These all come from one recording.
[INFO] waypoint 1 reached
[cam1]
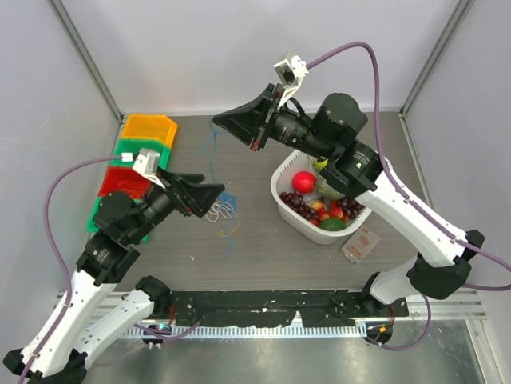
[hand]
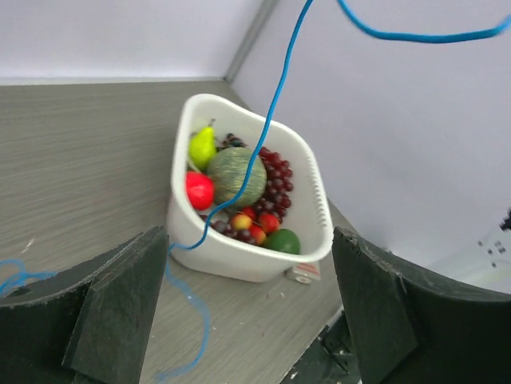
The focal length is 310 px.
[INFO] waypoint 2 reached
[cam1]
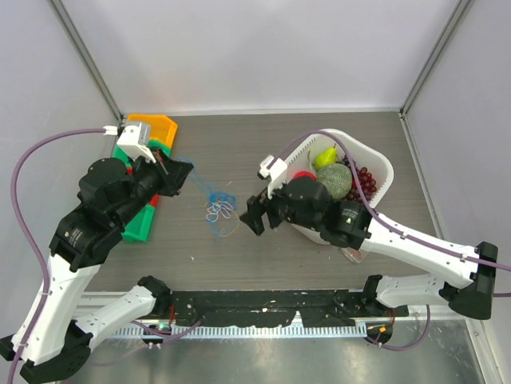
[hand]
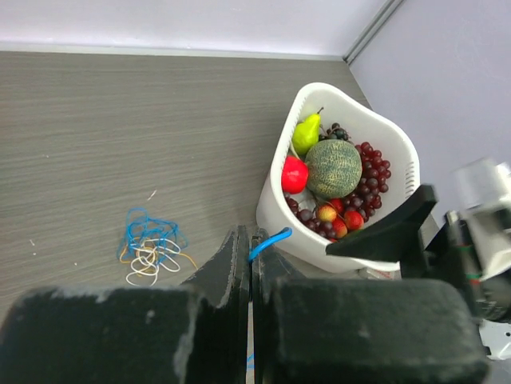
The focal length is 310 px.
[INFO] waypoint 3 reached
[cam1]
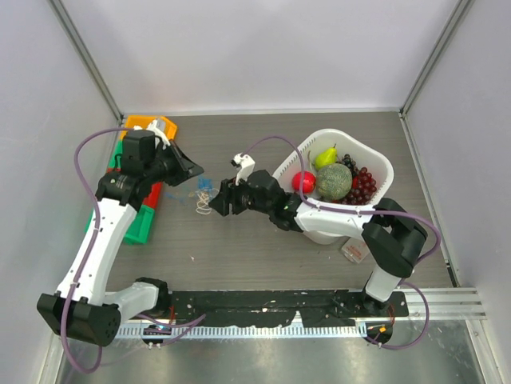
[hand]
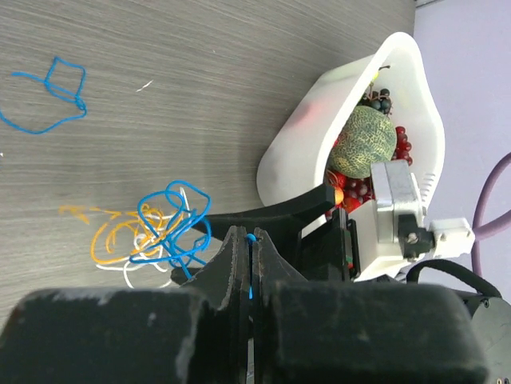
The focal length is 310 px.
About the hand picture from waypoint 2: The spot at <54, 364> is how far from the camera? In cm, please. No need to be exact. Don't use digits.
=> Three centimetres
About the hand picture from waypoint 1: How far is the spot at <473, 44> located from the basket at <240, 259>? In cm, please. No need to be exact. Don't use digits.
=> Sixty-three centimetres
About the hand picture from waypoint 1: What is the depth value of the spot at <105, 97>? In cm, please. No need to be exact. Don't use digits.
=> Sixty-eight centimetres
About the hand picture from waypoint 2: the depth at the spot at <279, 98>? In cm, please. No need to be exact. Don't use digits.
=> Seventy-eight centimetres
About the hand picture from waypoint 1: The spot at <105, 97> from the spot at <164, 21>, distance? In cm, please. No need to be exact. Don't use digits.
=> Twenty-three centimetres
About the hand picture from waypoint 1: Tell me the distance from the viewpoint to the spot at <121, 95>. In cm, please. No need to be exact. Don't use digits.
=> Seventy-one centimetres
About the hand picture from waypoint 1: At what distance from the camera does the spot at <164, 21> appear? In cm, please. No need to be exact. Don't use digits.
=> Seventy-two centimetres
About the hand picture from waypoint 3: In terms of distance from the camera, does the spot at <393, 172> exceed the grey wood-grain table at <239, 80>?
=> Nope
